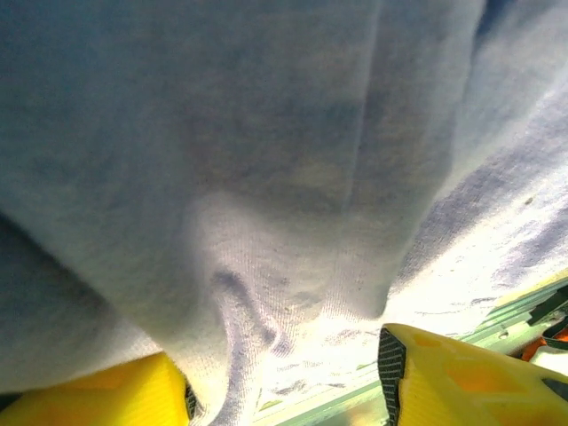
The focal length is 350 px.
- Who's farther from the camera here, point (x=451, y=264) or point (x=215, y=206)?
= point (x=451, y=264)
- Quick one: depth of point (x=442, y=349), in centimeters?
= 7.3
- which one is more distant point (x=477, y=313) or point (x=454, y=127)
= point (x=477, y=313)
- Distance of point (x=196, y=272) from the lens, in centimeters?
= 7.4
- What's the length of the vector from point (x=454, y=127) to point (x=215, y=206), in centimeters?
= 5.5
